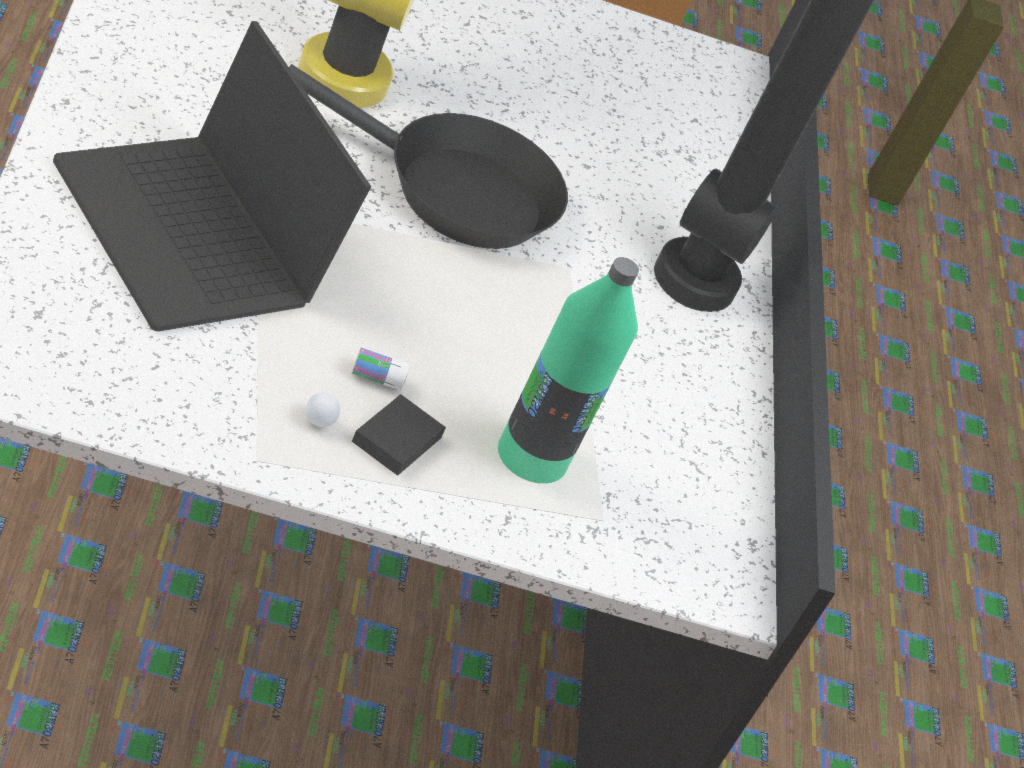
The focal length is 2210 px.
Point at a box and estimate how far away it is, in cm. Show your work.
Location: (398, 434)
Opposite edges: (374, 416), (423, 452)
Apparent size = √((423 − 374)² + (452 − 416)²) = 61 px
Real size ≈ 7.1 cm
Distance = focal length × real size ÷ apparent size = 2210 × 7.1 ÷ 61 = 257.2 cm
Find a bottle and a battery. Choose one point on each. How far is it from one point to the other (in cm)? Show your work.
Bottle: at (571, 376), depth ≈ 246.2 cm
Battery: at (380, 368), depth ≈ 258.6 cm
Difference in the image plane ≈ 22.1 cm
Depth difference = 258.6 − 246.2 = 12.4 cm
Straight-line distance = √(difference in the image plane² + depth difference²) = √(22.1² + 12.4²) = 25.3 cm
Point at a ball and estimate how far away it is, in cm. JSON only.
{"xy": [323, 409], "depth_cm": 249.8}
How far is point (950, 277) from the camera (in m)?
4.467
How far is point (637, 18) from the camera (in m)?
3.358
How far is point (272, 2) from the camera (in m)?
3.076
